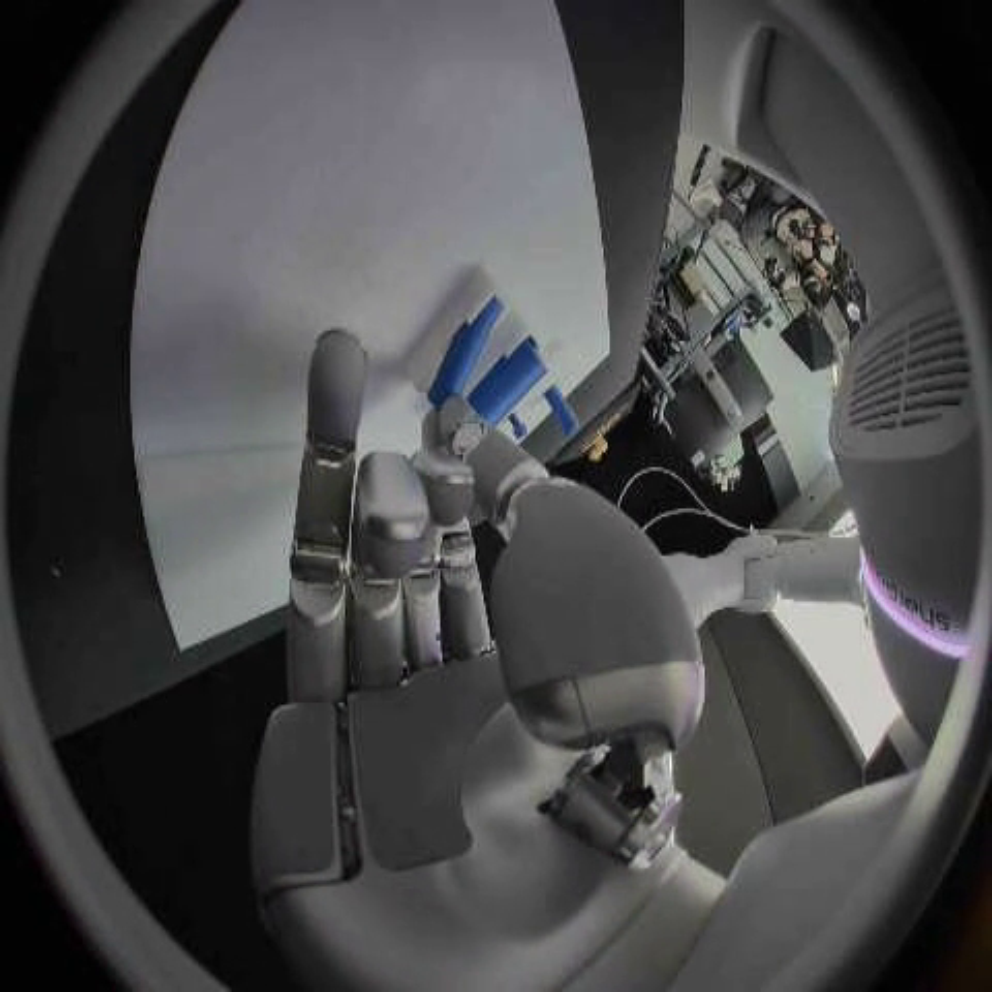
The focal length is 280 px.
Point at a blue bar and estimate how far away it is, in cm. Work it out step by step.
Location: (515, 373)
Edge pixels: (494, 365), (523, 394)
Size in the image = sqrt((523 - 494)^2 + (394 - 365)^2) = 41 px
Physical size: about 2.1 cm
Distance = focal length * physical size / size in the image = 280 * 2.1 / 41 = 14.3 cm
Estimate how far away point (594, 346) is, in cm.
27.3
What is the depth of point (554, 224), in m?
0.11
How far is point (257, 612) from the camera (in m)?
0.22
